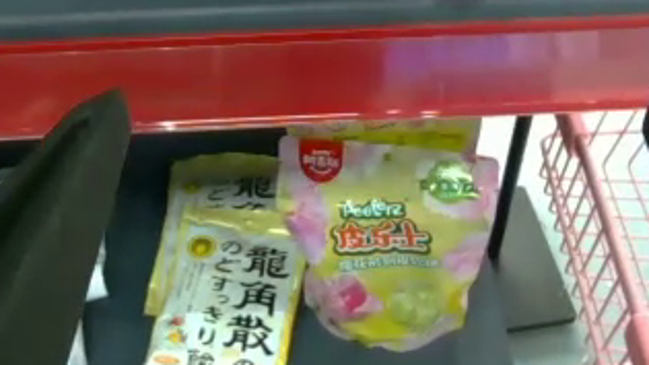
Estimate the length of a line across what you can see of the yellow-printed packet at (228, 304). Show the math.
Real size ≈ 11.9 cm
Edge pixels: (167, 295), (293, 315)
Size in pixels = √((293 - 167)² + (315 - 295)²) = 128 px
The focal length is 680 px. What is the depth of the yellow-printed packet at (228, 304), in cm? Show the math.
Distance = focal length × real size / size in pixels = 680 × 11.9 / 128 = 63.2 cm
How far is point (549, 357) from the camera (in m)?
1.104
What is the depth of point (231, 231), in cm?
67.6
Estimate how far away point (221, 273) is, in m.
0.646
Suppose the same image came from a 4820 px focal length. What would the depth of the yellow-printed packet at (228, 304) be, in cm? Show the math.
Distance = focal length × real size / size in pixels = 4820 × 11.9 / 128 = 448.1 cm
